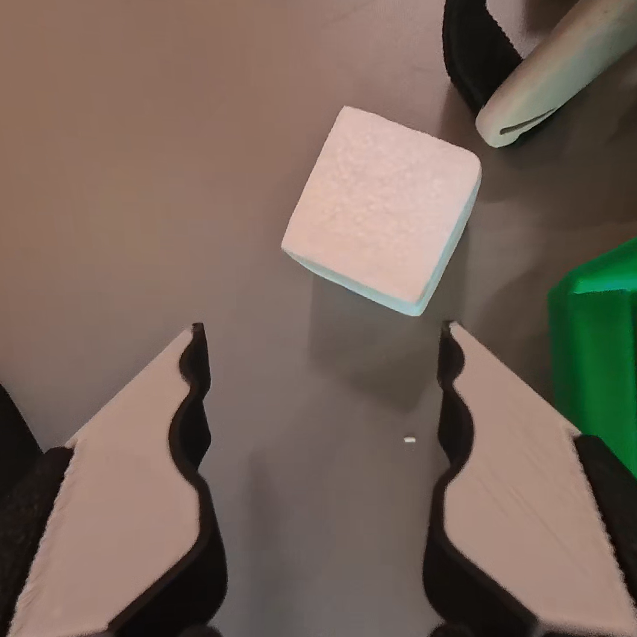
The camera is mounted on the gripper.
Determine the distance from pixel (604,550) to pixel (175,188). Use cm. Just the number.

21.2

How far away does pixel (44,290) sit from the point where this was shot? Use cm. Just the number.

23.8

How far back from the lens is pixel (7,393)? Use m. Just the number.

0.237

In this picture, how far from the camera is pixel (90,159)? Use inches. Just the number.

9.4

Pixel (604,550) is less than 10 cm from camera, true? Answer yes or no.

yes

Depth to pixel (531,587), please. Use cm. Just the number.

6.1

